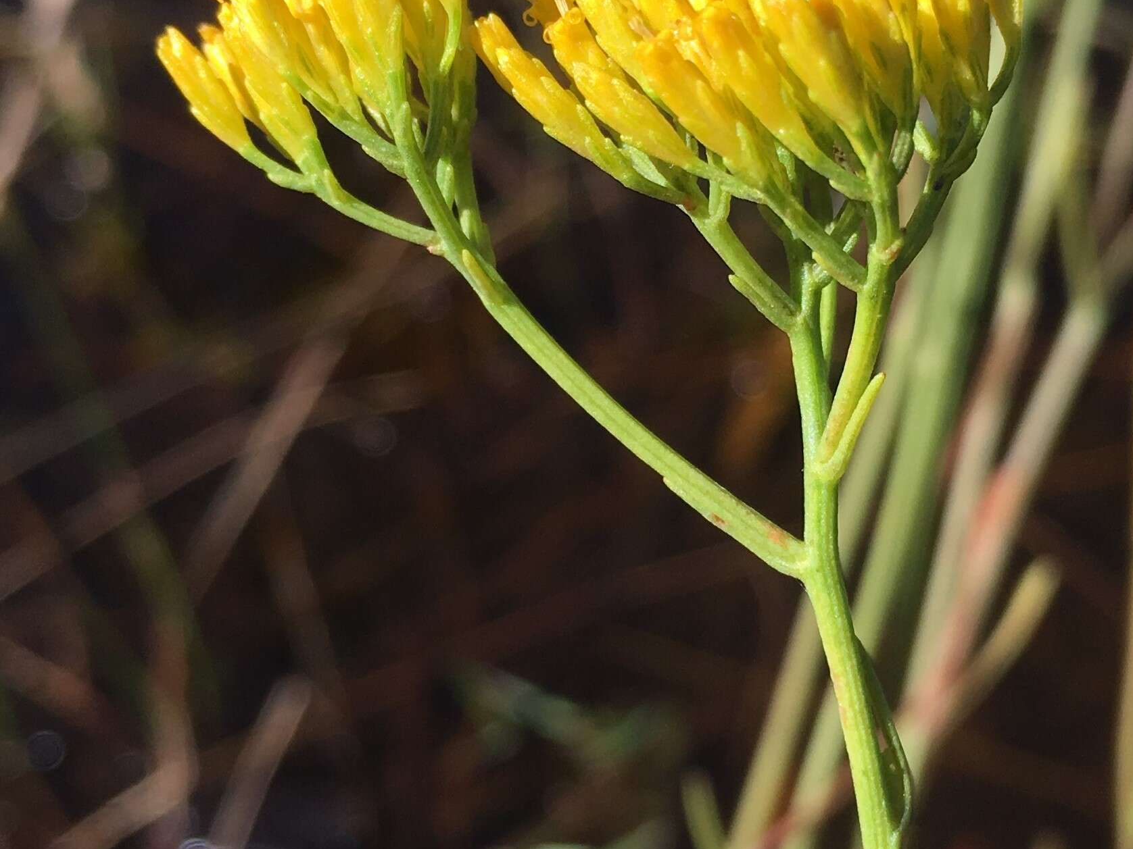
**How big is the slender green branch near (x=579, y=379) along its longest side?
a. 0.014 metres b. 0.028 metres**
b

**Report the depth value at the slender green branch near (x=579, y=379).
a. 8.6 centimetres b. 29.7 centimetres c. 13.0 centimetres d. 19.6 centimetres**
a

